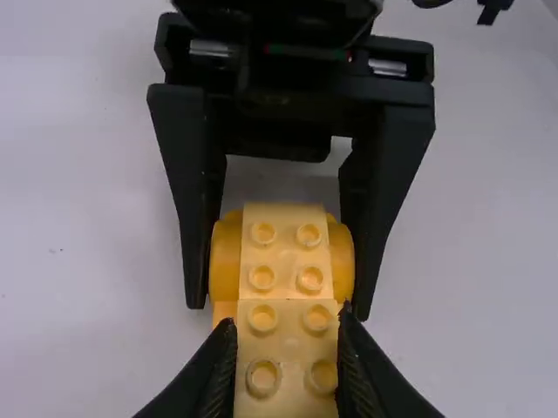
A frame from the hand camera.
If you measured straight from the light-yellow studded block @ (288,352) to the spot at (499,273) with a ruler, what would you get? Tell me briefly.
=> ~131 mm
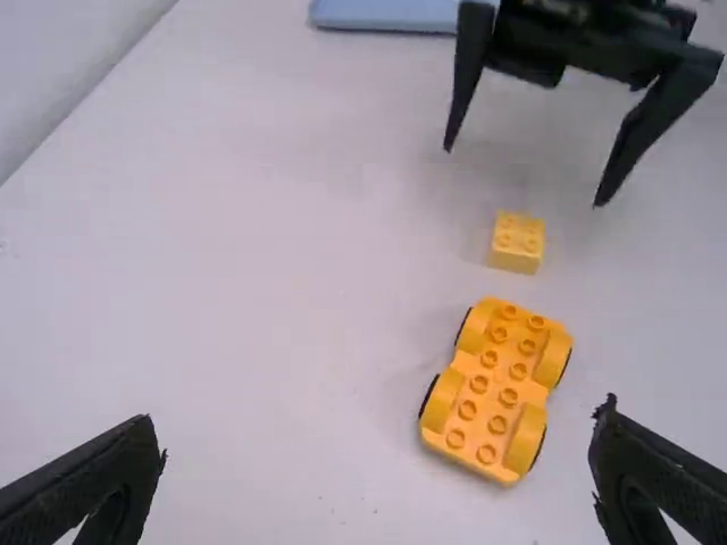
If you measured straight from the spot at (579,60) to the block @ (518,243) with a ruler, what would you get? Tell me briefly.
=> ~116 mm
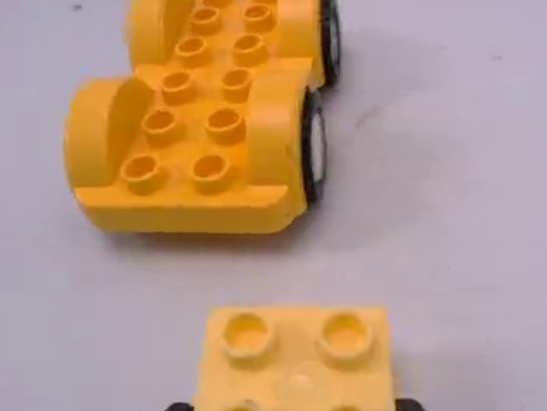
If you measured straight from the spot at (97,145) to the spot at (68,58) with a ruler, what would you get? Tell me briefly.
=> ~102 mm
